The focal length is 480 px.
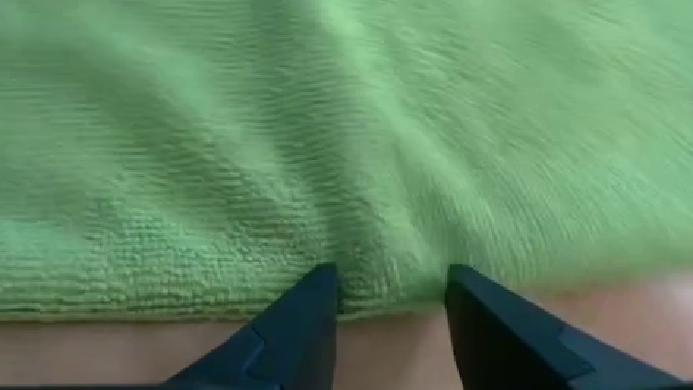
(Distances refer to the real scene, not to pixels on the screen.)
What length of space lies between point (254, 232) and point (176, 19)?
0.202 ft

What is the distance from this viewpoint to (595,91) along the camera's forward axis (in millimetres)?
136

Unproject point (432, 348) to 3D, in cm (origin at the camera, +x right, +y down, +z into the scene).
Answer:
(2.0, 3.5, 10.9)

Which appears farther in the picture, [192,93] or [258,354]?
[192,93]

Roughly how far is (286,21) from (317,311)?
81mm

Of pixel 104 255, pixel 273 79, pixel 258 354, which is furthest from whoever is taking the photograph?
pixel 273 79

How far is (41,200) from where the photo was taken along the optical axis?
0.338ft

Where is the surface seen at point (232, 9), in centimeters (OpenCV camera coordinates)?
(-3.0, -4.9, 12.7)

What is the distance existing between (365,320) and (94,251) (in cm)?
6.0

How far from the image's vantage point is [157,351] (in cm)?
9.8

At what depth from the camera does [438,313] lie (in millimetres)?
111

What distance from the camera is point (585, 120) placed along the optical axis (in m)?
0.13

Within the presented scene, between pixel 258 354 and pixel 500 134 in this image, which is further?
pixel 500 134

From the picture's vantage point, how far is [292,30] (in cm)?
12.6

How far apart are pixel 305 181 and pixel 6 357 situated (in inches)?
2.79

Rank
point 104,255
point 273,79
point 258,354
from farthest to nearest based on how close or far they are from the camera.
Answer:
point 273,79 > point 104,255 > point 258,354

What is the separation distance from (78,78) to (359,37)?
0.07m

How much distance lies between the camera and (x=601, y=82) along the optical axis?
0.14 meters

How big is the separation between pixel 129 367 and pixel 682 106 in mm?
161

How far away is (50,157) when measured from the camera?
0.348 feet

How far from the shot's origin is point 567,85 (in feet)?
0.44

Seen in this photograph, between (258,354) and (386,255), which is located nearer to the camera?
(258,354)

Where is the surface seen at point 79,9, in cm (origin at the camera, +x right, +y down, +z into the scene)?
(-6.7, -4.7, 12.0)
